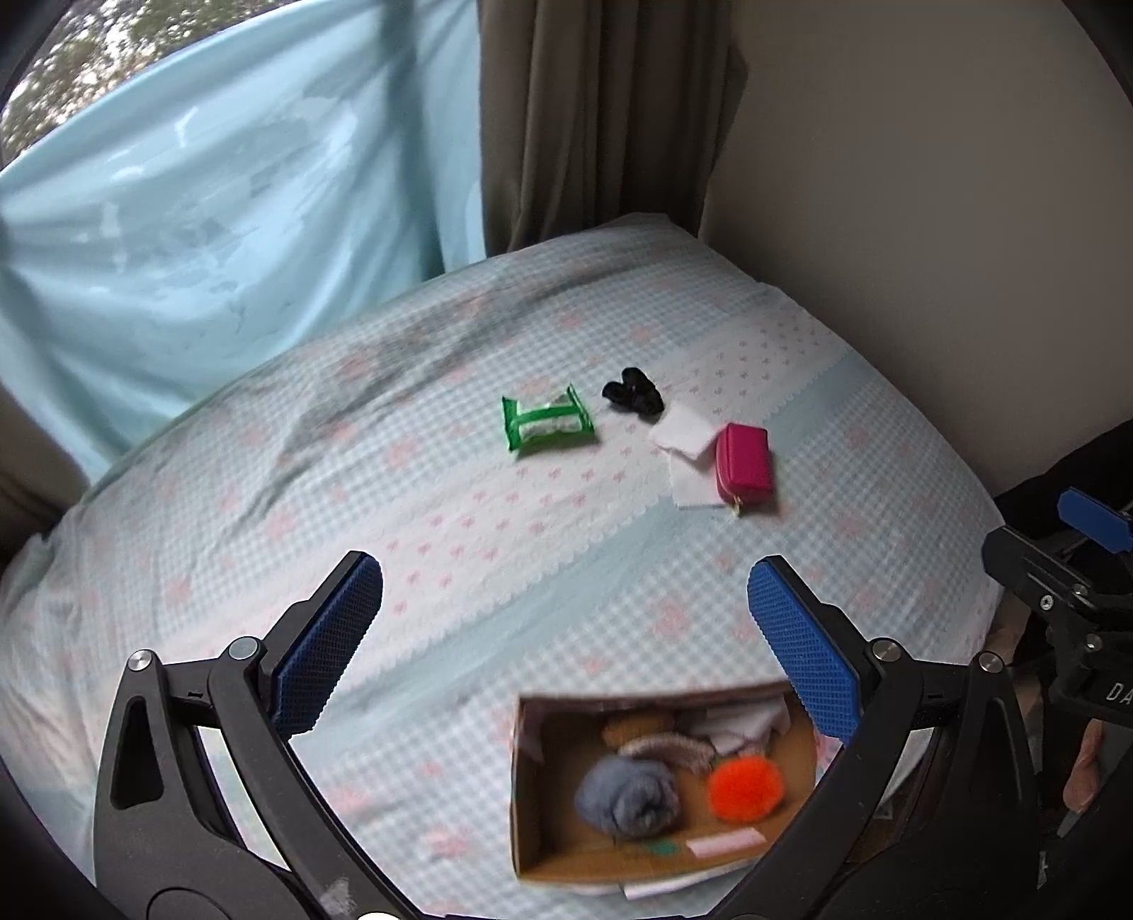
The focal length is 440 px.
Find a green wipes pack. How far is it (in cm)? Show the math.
Position in the image: (564, 420)
Edges: (504, 423), (587, 410)
Apparent span = sqrt((587 - 504)^2 + (423 - 410)^2) = 84 px
Actual span: about 10.5 cm
Depth = focal length * actual span / apparent span = 440 * 10.5 / 84 = 55.0 cm
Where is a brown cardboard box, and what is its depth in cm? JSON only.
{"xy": [537, 778], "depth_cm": 30.7}
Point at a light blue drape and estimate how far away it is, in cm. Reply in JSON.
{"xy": [285, 174], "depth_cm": 57.6}
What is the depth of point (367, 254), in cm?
81.0
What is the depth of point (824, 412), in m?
0.599
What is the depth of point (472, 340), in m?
0.635
